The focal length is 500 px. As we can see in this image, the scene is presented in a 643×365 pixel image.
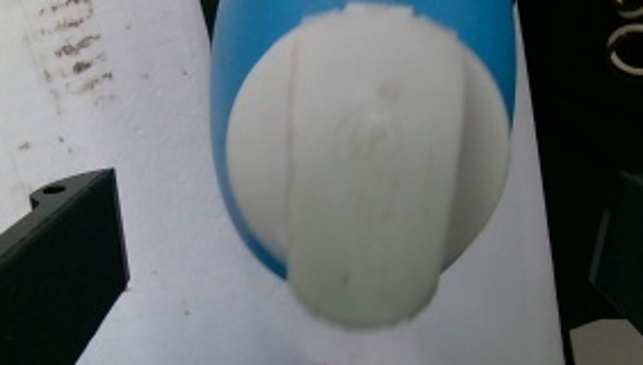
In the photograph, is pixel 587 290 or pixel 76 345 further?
pixel 587 290

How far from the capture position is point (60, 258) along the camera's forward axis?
7.9cm

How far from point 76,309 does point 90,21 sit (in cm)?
23.3

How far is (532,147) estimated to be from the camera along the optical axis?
0.896 feet

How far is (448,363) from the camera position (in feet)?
1.007

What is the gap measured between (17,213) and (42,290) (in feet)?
0.875

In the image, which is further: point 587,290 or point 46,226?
point 587,290

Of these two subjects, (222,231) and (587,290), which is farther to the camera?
(587,290)

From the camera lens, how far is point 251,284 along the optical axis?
11.85 inches

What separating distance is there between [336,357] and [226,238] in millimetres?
101

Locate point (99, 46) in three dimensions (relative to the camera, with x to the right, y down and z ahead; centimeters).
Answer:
(-12.4, -7.6, 27.3)

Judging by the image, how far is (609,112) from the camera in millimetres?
356

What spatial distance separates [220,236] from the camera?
0.295m

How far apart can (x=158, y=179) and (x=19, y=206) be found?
9.0 cm

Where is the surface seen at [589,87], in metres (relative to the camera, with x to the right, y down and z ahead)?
(0.194, -0.069, 0.358)

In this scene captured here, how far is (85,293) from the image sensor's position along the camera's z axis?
0.087 m

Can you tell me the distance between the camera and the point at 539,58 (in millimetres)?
362

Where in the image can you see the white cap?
(368,158)
